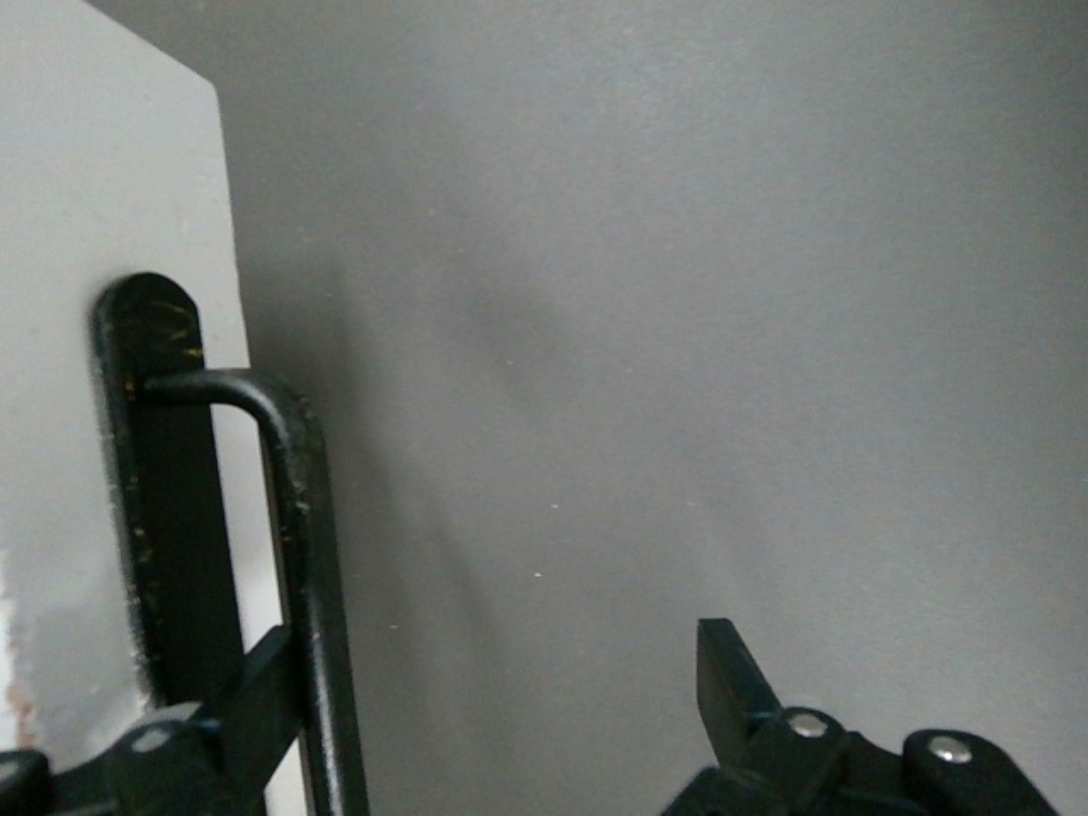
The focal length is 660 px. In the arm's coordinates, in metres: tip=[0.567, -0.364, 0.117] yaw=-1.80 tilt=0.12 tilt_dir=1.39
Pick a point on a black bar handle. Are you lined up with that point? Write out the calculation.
Black bar handle: at (310, 561)
Where the gripper would land: (561, 530)
Error right in the picture ~ -0.033 m
Error up in the picture ~ 0.036 m, after correcting for the viewing angle (in raw pixels, the point is below the landing spot)
Picture right, in the arm's axes = (cos(yaw), sin(yaw)) = (cos(-1.80), sin(-1.80)) = (-0.227, -0.974)
Picture up, in the arm's axes = (-sin(yaw), cos(yaw)) = (0.974, -0.227)
Move = error right * picture right + error up * picture up = -0.033 * (-0.227, -0.974) + 0.036 * (0.974, -0.227) = (0.043, 0.024) m
New position = tip + move = (0.567, -0.364) + (0.043, 0.024) = (0.610, -0.340) m
Length of the move = sqrt(0.043**2 + 0.024**2) = 0.049 m
Lined up (within 0.02 m)? 0.049 >= 0.02, so no
